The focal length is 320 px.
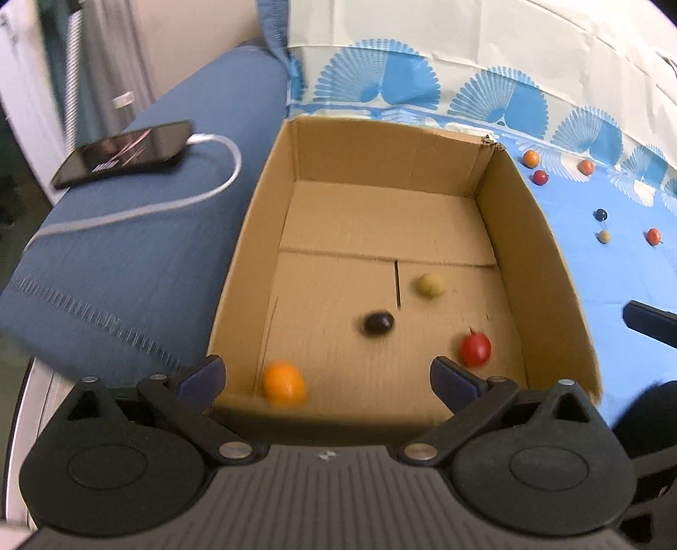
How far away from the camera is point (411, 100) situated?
58.3 centimetres

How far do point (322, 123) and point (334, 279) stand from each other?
19.3 centimetres

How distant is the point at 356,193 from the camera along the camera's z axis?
415 mm

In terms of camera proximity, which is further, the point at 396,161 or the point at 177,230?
the point at 396,161

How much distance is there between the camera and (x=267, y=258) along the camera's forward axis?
30.5cm

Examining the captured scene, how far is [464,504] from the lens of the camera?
1.62 inches

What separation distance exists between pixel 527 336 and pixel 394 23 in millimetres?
614

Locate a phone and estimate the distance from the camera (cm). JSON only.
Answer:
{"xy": [123, 152], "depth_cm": 23.9}

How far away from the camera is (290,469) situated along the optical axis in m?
0.05

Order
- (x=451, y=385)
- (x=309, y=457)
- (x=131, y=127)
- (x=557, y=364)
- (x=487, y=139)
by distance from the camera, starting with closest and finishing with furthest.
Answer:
(x=309, y=457) < (x=451, y=385) < (x=557, y=364) < (x=131, y=127) < (x=487, y=139)

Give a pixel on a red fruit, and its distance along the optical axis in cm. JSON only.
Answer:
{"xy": [476, 349], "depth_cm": 26.1}

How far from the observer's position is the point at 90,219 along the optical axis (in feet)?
0.65

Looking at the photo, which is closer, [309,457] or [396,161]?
[309,457]

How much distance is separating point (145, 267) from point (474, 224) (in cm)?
38.3

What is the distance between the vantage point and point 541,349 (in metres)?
0.25

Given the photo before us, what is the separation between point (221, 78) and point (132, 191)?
30.7 cm

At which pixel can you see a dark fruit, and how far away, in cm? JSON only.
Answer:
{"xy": [379, 324], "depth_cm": 28.6}

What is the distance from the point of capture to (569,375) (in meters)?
0.20

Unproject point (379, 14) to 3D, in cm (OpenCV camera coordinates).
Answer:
(9.8, -53.7, 45.5)

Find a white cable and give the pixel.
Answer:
(203, 195)

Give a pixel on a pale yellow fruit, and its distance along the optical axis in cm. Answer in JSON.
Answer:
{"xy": [430, 286], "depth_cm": 32.3}

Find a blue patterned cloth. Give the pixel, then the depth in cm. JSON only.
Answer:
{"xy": [593, 275], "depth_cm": 37.6}

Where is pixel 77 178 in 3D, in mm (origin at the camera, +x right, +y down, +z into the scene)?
(-244, -101, 219)
